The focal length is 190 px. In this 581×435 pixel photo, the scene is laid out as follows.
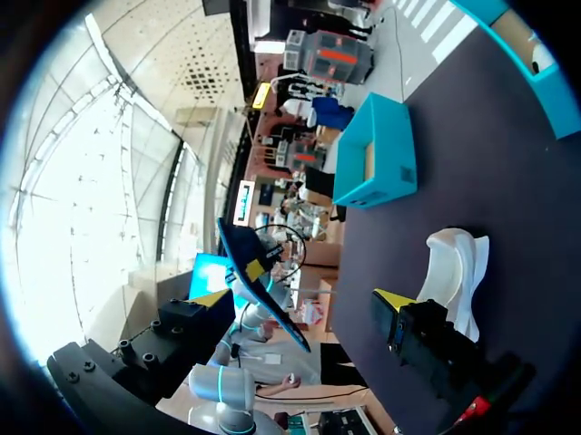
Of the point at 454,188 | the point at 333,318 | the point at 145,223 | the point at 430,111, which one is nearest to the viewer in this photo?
the point at 454,188

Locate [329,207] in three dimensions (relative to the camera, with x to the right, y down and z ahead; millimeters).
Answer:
(594, -337, 4231)

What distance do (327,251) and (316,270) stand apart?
399 millimetres

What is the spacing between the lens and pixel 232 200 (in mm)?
7066

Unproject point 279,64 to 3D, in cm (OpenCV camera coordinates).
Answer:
(-80.2, -527.1, 471.2)

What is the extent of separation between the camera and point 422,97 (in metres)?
0.388

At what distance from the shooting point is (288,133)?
665.1 centimetres

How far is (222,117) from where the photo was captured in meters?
5.579

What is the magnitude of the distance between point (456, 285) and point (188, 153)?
6954mm

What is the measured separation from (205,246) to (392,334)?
6895 mm

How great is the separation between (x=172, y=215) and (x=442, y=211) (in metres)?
6.675

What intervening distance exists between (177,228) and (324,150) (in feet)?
17.178

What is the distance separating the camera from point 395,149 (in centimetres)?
44.0

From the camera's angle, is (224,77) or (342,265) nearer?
(342,265)

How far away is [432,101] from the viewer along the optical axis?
13.75 inches

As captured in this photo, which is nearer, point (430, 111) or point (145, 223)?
point (430, 111)

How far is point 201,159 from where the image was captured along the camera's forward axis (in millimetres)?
5559

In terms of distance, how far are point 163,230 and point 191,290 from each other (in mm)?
5059

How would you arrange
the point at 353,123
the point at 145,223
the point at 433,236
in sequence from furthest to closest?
the point at 145,223 → the point at 353,123 → the point at 433,236

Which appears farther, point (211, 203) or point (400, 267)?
point (211, 203)

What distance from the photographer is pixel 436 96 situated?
33.0cm

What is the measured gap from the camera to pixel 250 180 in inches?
281.38

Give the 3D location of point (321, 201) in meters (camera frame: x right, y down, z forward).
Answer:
(0.407, -0.472, 4.181)
